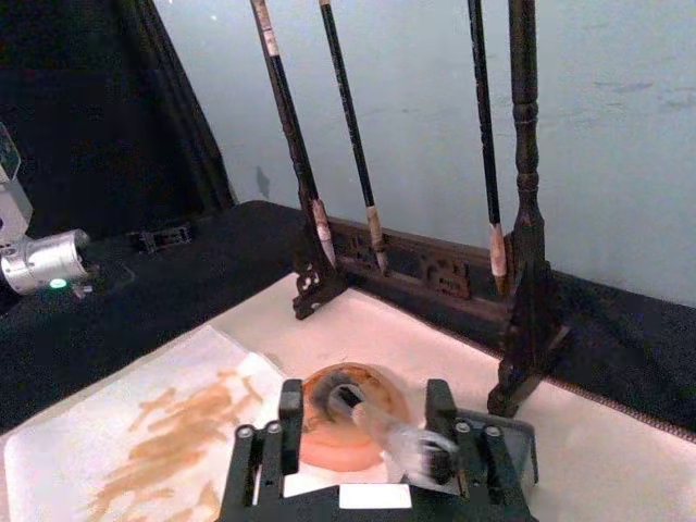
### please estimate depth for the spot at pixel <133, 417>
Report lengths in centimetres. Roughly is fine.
Roughly 41 centimetres.

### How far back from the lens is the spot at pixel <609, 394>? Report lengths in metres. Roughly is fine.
It's roughly 0.30 metres from the lens.

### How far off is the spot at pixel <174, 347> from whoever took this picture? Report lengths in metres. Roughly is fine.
Its depth is about 0.50 metres.

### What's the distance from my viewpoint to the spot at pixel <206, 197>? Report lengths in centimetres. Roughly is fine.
I'd say 109 centimetres.

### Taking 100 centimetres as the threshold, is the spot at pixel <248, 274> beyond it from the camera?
Nope.

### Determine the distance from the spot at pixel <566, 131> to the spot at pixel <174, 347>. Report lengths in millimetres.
468 millimetres

